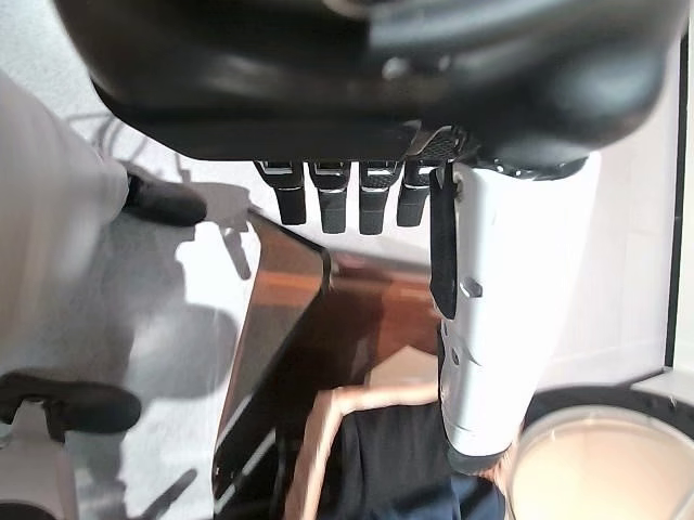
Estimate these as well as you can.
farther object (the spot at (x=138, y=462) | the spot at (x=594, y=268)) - The spot at (x=594, y=268).
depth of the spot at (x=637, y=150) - 47in.
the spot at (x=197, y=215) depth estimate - 22in.
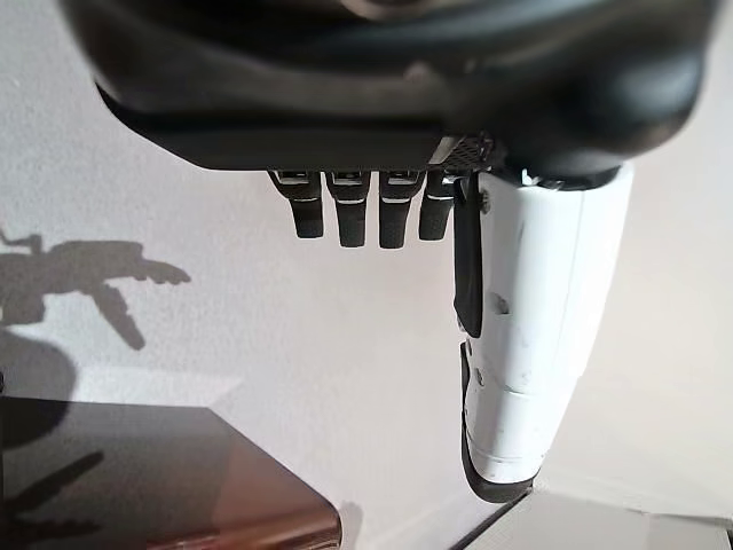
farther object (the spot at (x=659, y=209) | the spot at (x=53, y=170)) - The spot at (x=659, y=209).
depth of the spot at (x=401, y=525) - 38in.
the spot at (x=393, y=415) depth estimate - 39in.
